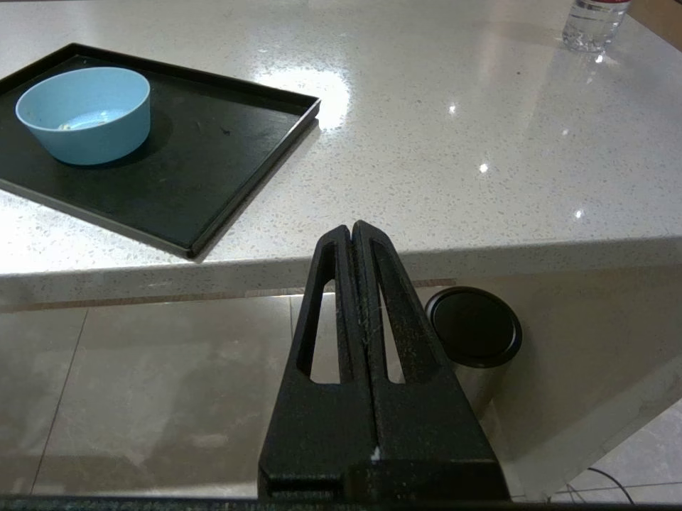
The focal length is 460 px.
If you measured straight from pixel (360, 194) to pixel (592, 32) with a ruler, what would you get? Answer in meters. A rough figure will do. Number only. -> 0.43
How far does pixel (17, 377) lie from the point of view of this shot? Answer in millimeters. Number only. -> 1158
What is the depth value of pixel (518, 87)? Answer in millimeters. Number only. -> 562
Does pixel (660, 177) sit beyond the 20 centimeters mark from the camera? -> yes
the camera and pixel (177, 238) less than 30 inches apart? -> yes
